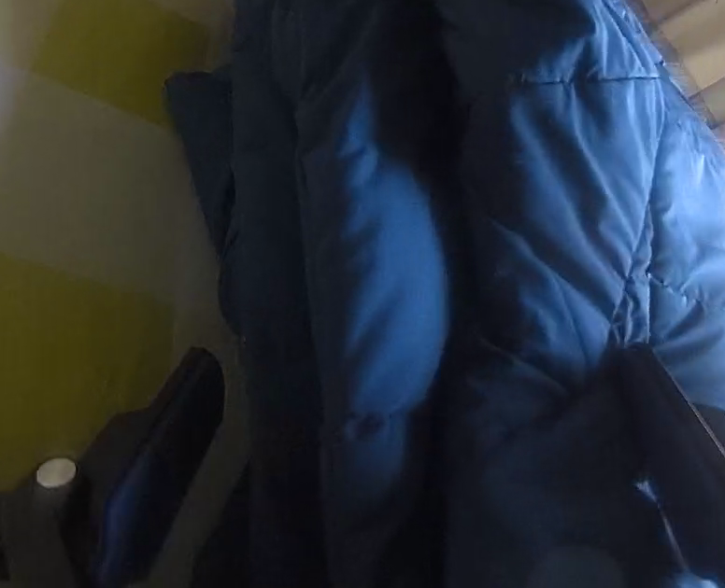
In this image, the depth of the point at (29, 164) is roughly 12.8 centimetres.
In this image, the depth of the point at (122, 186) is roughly 14.6 centimetres.
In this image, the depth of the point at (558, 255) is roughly 10.4 centimetres.
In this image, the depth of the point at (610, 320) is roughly 10.9 centimetres.
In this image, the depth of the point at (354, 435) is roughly 9.8 centimetres.
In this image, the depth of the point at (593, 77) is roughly 9.7 centimetres.
